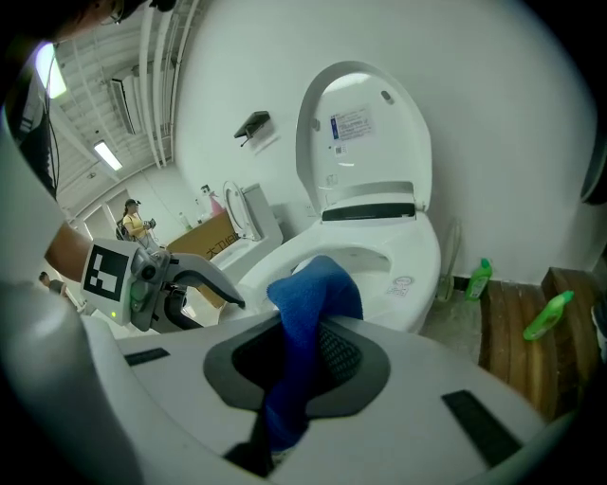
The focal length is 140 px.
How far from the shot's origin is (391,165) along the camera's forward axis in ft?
1.22

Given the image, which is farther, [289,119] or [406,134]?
[289,119]

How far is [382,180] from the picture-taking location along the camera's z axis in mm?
405

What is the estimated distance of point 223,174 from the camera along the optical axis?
1.43 m

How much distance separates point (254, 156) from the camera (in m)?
0.94

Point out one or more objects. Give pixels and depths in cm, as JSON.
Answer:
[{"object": "raised lid", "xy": [365, 124], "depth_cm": 36.5}]

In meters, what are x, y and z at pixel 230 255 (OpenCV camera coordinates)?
(-0.560, 0.113, 1.067)

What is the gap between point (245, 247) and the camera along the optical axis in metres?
0.98

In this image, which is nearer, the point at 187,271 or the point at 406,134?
the point at 187,271

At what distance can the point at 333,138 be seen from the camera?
0.45 metres

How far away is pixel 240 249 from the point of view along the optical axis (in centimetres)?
105.9

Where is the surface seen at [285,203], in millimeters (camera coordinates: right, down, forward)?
(-120, -275, 1013)

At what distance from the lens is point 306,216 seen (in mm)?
945

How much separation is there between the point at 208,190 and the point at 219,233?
1.59m

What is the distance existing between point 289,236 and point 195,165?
2.22 m

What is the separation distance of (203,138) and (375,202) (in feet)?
6.57

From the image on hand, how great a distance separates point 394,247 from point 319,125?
50.1cm

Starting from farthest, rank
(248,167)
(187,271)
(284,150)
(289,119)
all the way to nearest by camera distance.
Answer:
(248,167) > (284,150) > (289,119) > (187,271)
